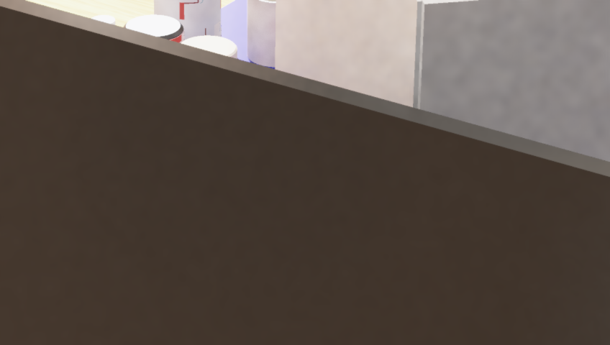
Find the real distance, not the image one, between point x=185, y=7 and point x=266, y=62. Answer: approx. 0.4 feet
Camera distance of point x=180, y=18? Answer: approx. 9.0 feet
camera-to-point x=185, y=7 minus camera-to-point x=185, y=121? Answer: approx. 3.7 feet
Can you tell me whether point x=195, y=244 or point x=266, y=62 is closer to the camera? Answer: point x=195, y=244
what is distance of point x=602, y=212 to the camera Answer: approx. 4.7 feet
Find the real distance, not the image one, between point x=602, y=212 and point x=185, y=121. Answer: approx. 1.1 feet
